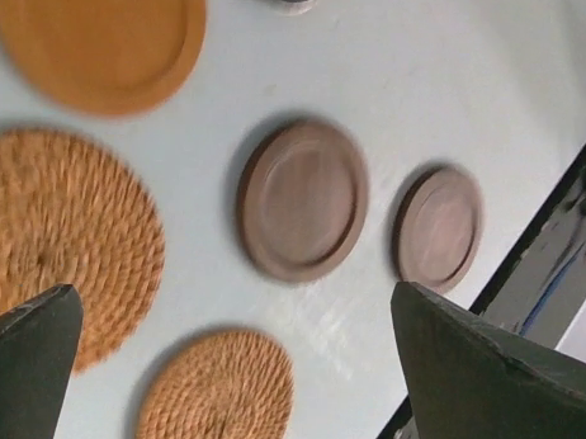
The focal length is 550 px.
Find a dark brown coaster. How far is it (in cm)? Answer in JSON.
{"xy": [301, 203], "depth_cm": 29.2}
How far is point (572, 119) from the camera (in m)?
0.445
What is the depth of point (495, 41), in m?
0.368
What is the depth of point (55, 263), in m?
0.225
